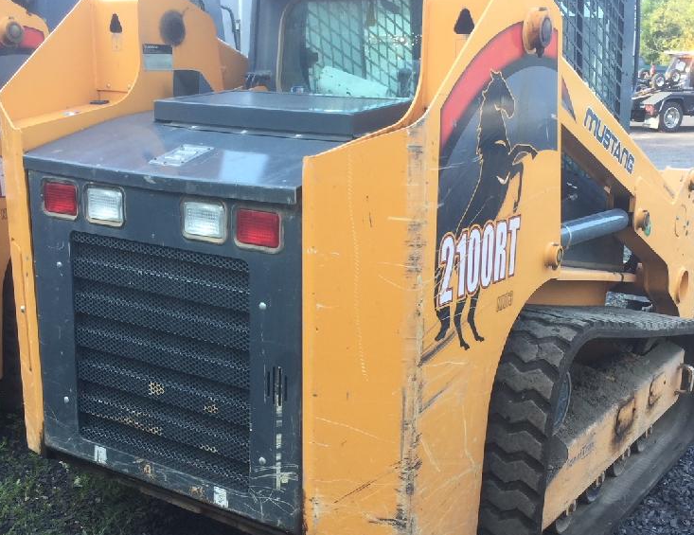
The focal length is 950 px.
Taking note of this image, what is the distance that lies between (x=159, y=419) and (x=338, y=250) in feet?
2.80

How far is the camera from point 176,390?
8.80ft

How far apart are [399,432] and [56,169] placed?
125cm

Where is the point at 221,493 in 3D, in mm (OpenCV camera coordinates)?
(-349, 627, 2629)

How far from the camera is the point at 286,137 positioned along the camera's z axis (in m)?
2.71

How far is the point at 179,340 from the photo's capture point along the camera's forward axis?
2641 mm

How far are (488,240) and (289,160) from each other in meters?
0.56

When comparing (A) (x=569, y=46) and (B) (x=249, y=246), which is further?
(A) (x=569, y=46)

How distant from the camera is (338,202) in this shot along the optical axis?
224 centimetres

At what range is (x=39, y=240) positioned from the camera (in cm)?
282

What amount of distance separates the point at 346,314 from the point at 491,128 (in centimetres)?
63

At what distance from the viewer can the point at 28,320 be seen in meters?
2.90

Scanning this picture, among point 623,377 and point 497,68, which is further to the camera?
point 623,377

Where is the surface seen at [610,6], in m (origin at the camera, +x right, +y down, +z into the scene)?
(1.05, -1.04, 3.84)

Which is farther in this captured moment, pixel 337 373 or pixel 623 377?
pixel 623 377

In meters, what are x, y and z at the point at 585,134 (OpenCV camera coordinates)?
(0.77, -0.43, 3.10)

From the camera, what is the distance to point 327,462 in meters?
2.40

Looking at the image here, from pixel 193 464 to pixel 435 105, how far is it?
4.03ft

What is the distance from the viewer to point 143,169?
8.46 ft

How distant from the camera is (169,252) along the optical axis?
2582 millimetres

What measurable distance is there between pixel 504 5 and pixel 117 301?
1.34 metres
